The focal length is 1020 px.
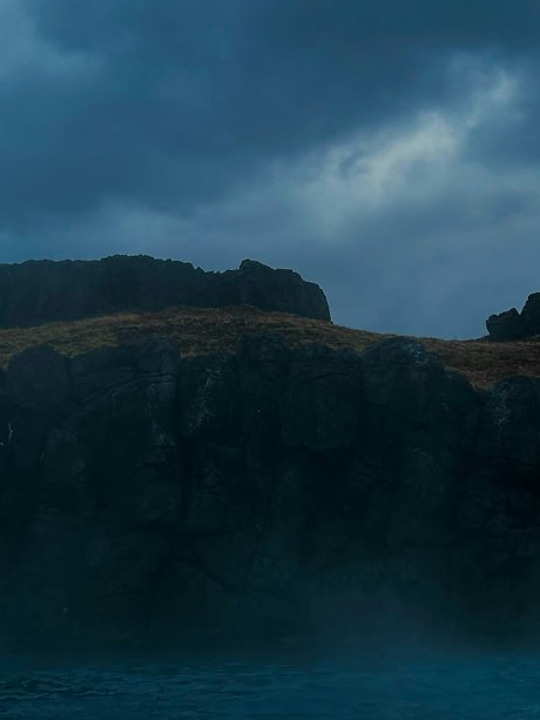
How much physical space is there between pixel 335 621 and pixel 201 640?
6801 mm

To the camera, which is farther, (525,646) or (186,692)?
(525,646)

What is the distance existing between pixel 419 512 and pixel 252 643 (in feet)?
34.6

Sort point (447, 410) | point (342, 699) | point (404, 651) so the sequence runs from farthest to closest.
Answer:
point (447, 410) → point (404, 651) → point (342, 699)

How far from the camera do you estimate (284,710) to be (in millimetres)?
22520

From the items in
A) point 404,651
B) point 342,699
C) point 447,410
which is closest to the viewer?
point 342,699

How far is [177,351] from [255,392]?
5435 mm

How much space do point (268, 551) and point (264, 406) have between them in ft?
24.2

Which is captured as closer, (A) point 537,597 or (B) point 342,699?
(B) point 342,699

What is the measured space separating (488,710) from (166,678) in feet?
36.7

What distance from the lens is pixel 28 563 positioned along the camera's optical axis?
49.0 m

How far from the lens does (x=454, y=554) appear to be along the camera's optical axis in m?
50.8

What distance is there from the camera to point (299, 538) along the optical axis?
167 feet

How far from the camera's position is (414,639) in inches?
1908

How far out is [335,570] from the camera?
50.5 metres

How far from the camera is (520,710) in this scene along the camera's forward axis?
22.9m

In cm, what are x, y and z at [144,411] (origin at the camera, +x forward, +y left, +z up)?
(5118, 634, -260)

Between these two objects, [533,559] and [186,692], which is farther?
[533,559]

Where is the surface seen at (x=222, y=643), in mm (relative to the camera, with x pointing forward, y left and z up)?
(46527, 2194, -12786)

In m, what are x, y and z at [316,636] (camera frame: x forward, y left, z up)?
(48.70, -2.14, -12.98)

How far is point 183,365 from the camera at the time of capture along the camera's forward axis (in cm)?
5369

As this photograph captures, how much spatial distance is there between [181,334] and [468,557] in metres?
30.8

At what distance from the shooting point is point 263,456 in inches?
2054
